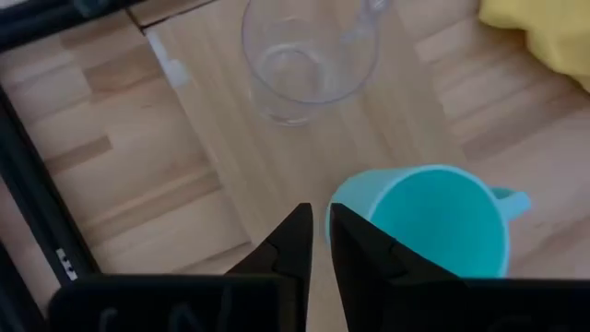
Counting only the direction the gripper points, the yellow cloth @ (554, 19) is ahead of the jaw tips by 216 millimeters.
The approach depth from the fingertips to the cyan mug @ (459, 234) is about 66 millimeters.
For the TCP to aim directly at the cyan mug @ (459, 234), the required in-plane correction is 92 millimeters to the right and 47 millimeters down.
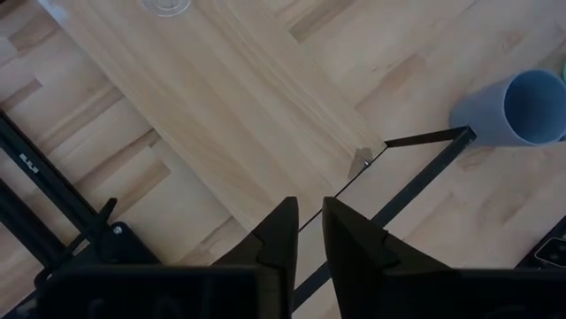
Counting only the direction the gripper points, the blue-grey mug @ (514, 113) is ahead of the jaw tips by 291 millimeters.
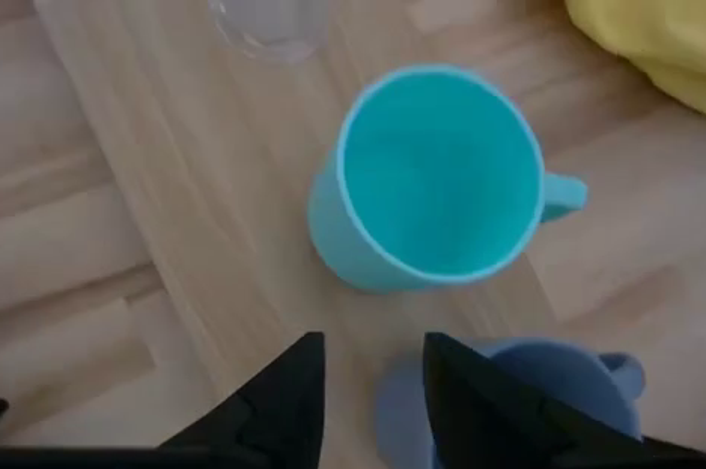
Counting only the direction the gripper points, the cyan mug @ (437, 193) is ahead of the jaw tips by 168 millimeters.
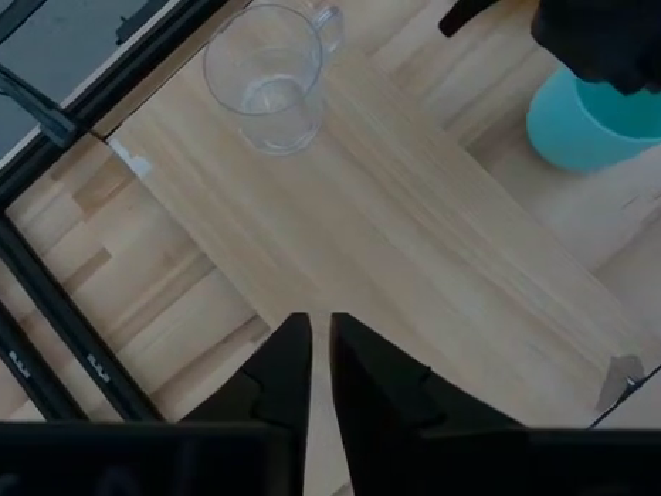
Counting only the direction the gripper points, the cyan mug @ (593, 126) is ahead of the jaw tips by 205 millimeters.
